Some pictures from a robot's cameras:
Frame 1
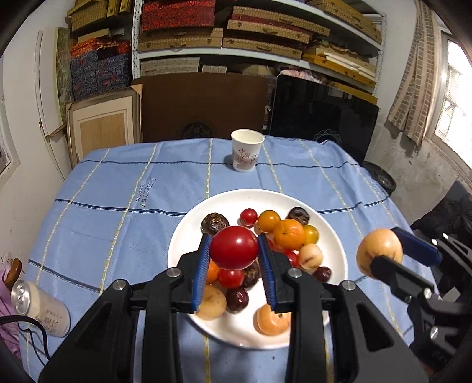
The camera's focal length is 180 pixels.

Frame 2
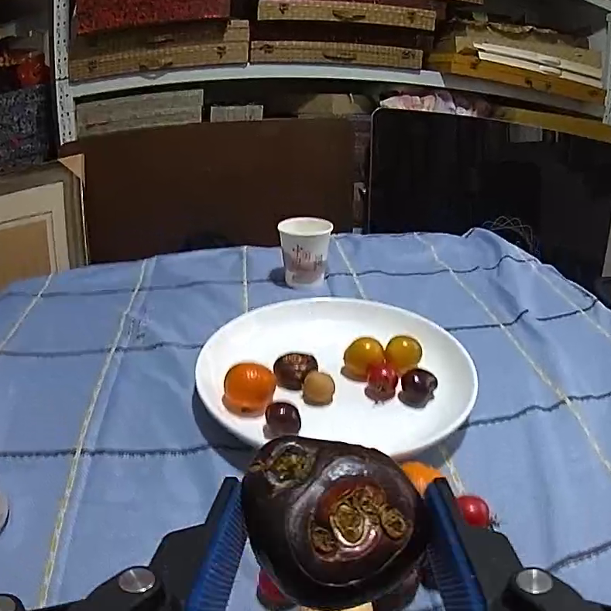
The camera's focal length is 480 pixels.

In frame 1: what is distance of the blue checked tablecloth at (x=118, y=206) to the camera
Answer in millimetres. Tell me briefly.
Depth: 307 millimeters.
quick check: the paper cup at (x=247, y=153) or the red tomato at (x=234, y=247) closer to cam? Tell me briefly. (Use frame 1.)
The red tomato is in front.
